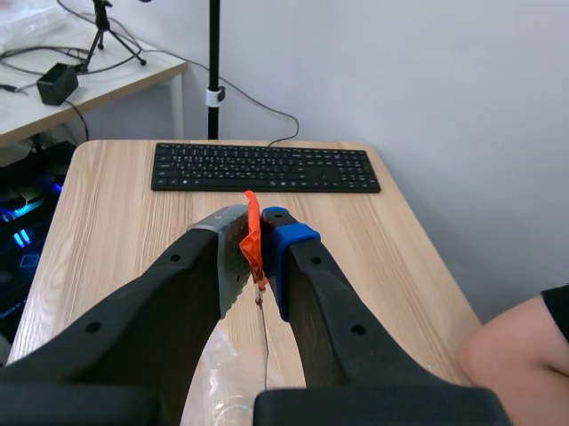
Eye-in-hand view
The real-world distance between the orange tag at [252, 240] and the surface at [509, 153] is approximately sixty-eight centimetres.
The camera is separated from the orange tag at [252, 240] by eleven centimetres.
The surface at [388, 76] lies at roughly sixty-seven centimetres from the camera.
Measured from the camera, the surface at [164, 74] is eighty-seven centimetres away.
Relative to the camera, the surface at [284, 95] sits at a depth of eighty-two centimetres.
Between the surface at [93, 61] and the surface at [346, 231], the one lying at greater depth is the surface at [93, 61].
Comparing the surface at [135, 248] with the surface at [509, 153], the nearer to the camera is the surface at [135, 248].
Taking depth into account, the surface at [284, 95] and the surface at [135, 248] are fifty-one centimetres apart.
